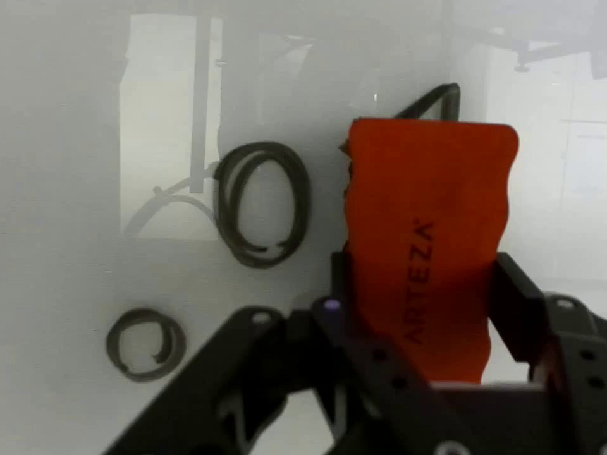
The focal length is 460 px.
what is distance of the eraser at (437,209) to the camera
[millimeters] No need to be exact. Number only. Answer: 152
the large circle at (302,196) broader than 20 mm Answer: Yes
What distance is the large circle at (302,196) from the camera at, in millimeters? No need to be exact. Number only. Answer: 192
what is distance between the large circle at (302,196) and the eraser at (437,209)
[millimeters] No need to be exact. Number only. Answer: 62
Estimate the distance from the camera to the small circle at (113,346). [millimeters] No need to be exact. Number only. Answer: 200
